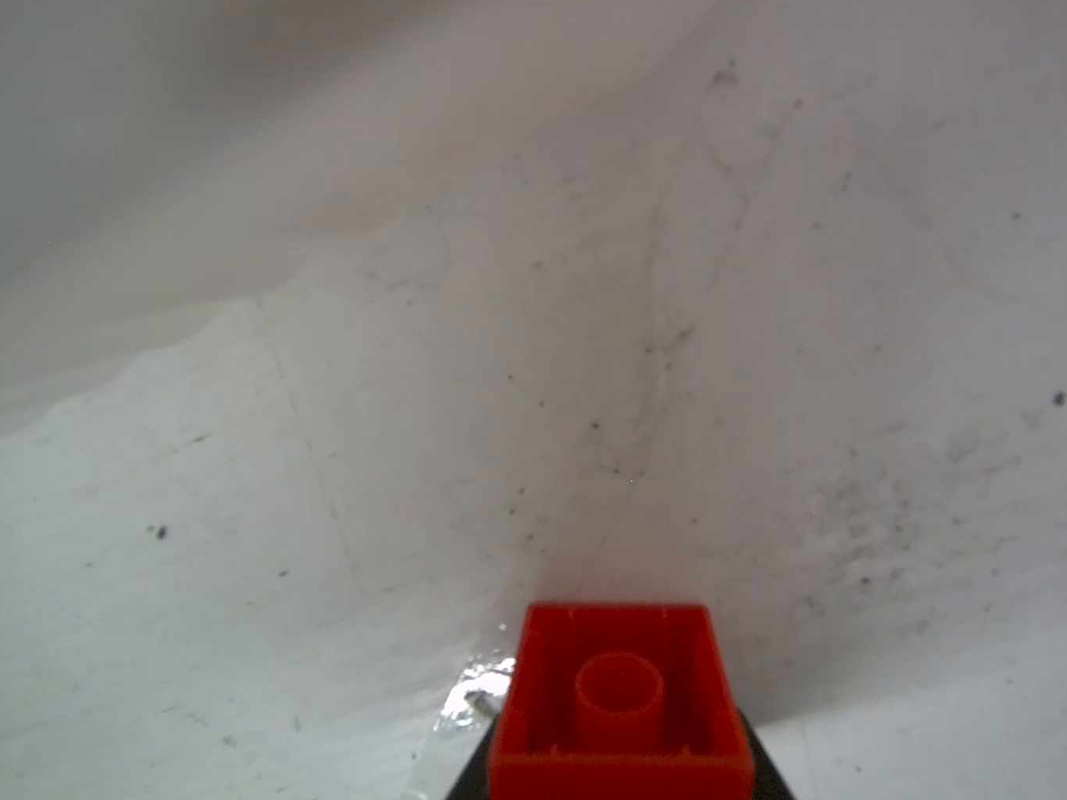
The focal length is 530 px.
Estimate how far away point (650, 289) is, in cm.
7.8
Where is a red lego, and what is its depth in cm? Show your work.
Position in the image: (645, 790)
Edge pixels: (489, 754), (751, 754)
Size in the image = 751 - 489 = 262 px
Real size: about 3.3 cm
Depth = focal length * real size / size in the image = 530 * 3.3 / 262 = 6.7 cm
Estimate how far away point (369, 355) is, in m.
0.082
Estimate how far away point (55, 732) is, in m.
0.103
